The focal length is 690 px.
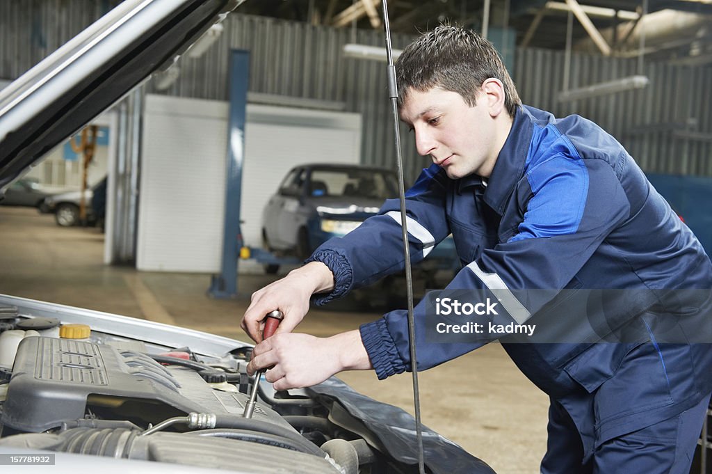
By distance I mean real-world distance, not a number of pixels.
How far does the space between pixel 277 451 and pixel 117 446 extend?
244mm

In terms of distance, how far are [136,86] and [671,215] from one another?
1256 millimetres

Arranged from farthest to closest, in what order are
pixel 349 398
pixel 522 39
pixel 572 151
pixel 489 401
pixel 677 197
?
pixel 522 39 → pixel 677 197 → pixel 489 401 → pixel 349 398 → pixel 572 151

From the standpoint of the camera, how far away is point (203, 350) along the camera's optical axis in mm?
2154

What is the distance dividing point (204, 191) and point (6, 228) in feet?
20.8

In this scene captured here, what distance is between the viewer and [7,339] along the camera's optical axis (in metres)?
1.71

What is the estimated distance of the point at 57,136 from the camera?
1.50m

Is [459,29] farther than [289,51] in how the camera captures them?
No

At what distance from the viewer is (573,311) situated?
1.33m

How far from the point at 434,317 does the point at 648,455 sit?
52cm

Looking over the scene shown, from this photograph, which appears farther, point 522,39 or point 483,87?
point 522,39

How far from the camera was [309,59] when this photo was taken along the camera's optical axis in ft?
36.2

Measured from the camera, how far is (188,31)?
1.52 meters

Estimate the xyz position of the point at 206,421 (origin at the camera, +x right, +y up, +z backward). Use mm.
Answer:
(-249, -307, -1149)

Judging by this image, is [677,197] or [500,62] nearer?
[500,62]

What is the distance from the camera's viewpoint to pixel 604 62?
39.9 feet

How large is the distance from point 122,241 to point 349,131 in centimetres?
392

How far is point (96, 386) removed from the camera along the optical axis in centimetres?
119

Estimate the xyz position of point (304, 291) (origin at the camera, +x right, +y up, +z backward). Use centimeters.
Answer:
(-10, -11, -136)

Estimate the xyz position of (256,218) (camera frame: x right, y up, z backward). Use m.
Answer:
(-1.56, 0.29, -10.81)

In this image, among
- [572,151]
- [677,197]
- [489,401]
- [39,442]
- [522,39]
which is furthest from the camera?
[522,39]

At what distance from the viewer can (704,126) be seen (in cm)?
1265

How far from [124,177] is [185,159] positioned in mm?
1037
